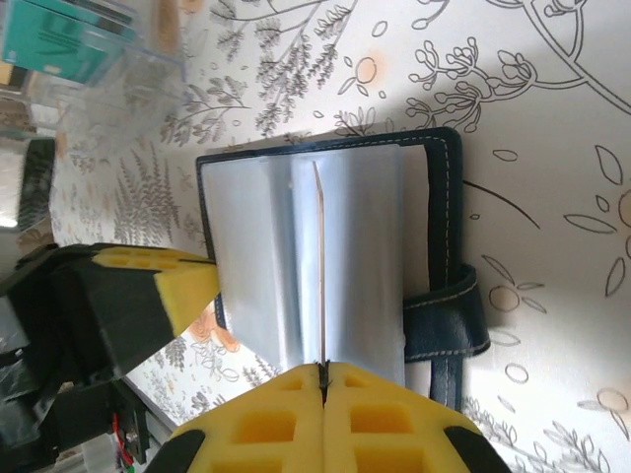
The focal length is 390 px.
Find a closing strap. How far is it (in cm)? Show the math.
Position in the image: (446, 330)
Endpoints: (406, 348), (487, 332)
Apparent span = sqrt((487 - 406)^2 + (348 - 332)^2) = 83 px
True span: about 2.6 cm
Depth = focal length * true span / apparent span = 390 * 2.6 / 83 = 12.2 cm
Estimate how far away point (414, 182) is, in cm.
11.9
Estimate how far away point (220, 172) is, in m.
0.19
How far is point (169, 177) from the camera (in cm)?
27.0
